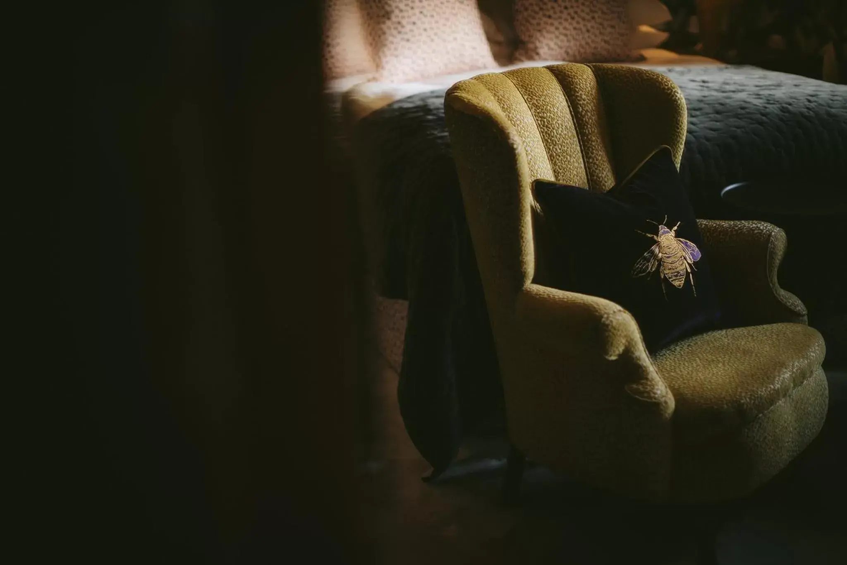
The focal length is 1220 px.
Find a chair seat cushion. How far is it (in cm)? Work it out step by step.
Position in the image: (736, 374)
Endpoints: (675, 400), (822, 339)
Size in the image = √((822 - 675)² + (400 - 339)²) = 159 px
Physical size ≈ 35.2 cm
Distance = focal length · physical size / size in the image = 1220 · 35.2 / 159 = 270.1 cm
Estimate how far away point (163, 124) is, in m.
1.40
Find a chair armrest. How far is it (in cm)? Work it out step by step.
Position in the image: (590, 392)
Endpoints: (533, 284), (644, 496)
Size in the image = √((644 - 533)² + (496 - 284)²) = 239 px
Physical size ≈ 51.9 cm
Distance = focal length · physical size / size in the image = 1220 · 51.9 / 239 = 264.9 cm
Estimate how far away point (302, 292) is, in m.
1.44
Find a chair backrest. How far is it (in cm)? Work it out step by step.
Position in the image: (549, 147)
Endpoints: (470, 224), (643, 68)
Size in the image = √((643 - 470)² + (224 - 68)²) = 233 px
Physical size ≈ 57.8 cm
Distance = focal length · physical size / size in the image = 1220 · 57.8 / 233 = 302.6 cm
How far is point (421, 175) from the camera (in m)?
3.14
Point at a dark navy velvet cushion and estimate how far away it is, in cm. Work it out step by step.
Position in the image: (630, 253)
Endpoints: (537, 180), (718, 319)
Size in the image = √((718 - 537)² + (319 - 180)²) = 228 px
Physical size ≈ 53.6 cm
Distance = focal length · physical size / size in the image = 1220 · 53.6 / 228 = 286.8 cm
